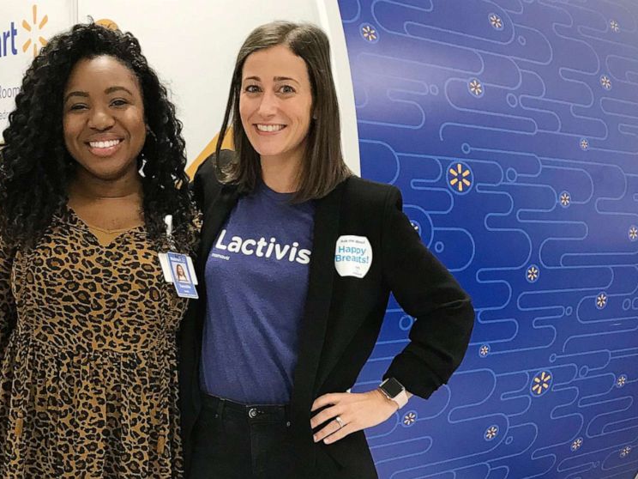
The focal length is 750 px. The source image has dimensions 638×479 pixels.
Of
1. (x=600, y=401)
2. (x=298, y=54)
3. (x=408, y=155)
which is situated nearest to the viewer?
(x=298, y=54)

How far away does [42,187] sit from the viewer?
152 centimetres

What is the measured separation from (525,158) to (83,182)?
1243mm

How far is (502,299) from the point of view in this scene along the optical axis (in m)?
2.12

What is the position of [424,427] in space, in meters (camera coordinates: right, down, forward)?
(0.28, 0.50, 1.99)

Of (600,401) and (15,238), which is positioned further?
(600,401)

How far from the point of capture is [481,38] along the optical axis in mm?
2086

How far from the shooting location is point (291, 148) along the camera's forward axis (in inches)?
58.5

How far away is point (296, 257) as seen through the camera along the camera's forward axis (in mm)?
1469

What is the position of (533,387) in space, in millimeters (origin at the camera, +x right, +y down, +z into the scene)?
(646, 446, 2288)

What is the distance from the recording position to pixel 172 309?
1534 millimetres

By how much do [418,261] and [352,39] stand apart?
59 cm

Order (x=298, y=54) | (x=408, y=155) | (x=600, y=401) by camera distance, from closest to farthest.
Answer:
1. (x=298, y=54)
2. (x=408, y=155)
3. (x=600, y=401)

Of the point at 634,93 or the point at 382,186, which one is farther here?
the point at 634,93

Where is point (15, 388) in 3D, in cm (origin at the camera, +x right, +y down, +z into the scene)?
(-62, 31, 151)

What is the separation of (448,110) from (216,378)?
3.08 feet

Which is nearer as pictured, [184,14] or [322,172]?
[322,172]

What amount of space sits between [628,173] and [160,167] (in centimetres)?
169

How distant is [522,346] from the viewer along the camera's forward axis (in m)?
2.22

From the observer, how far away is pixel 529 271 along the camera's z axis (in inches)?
86.4

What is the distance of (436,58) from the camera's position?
1.94m

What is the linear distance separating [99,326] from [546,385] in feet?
4.74

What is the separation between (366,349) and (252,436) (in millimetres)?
288
